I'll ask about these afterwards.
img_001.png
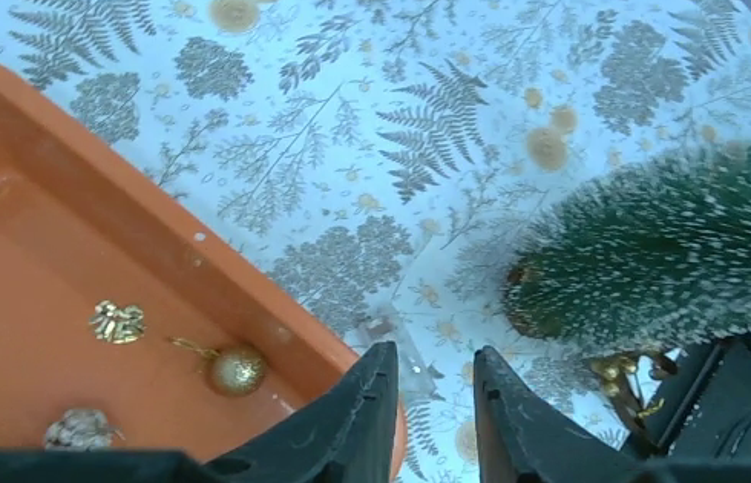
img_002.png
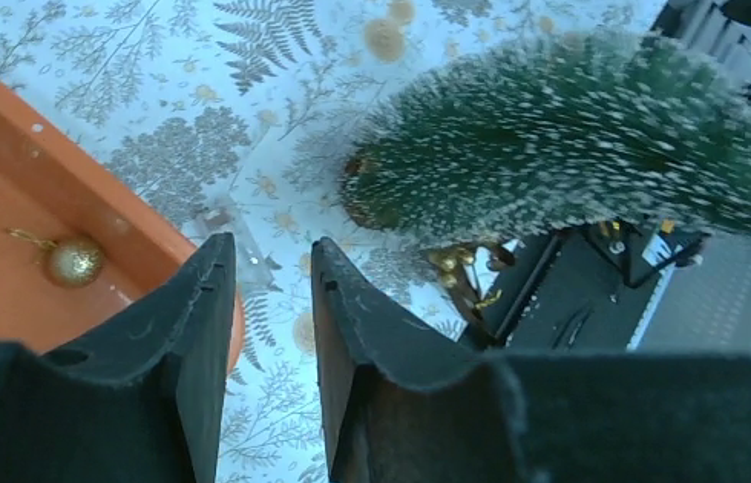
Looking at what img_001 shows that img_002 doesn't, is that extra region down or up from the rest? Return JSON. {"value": "up"}
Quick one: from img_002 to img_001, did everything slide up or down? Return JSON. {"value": "down"}
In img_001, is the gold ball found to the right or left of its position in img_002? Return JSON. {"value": "right"}
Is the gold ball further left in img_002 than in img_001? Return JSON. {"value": "yes"}
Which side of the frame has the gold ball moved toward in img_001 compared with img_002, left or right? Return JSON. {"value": "right"}
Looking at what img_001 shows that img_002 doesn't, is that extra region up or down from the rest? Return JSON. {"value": "up"}
